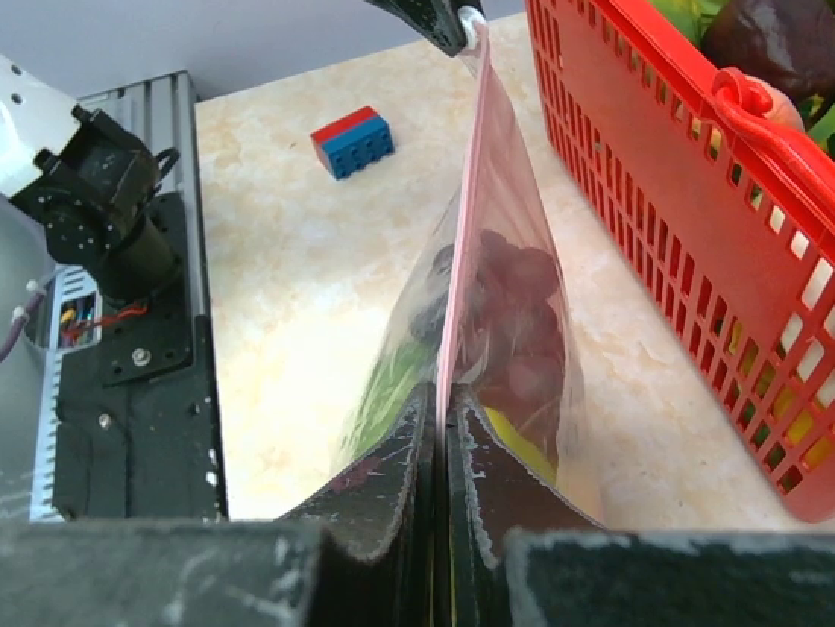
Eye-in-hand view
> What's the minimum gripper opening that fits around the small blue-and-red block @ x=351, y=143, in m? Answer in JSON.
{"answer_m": 0.046}
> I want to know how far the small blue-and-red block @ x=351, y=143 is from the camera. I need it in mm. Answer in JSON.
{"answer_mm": 592}
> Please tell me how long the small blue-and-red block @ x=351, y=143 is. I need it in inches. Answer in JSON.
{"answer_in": 2.7}
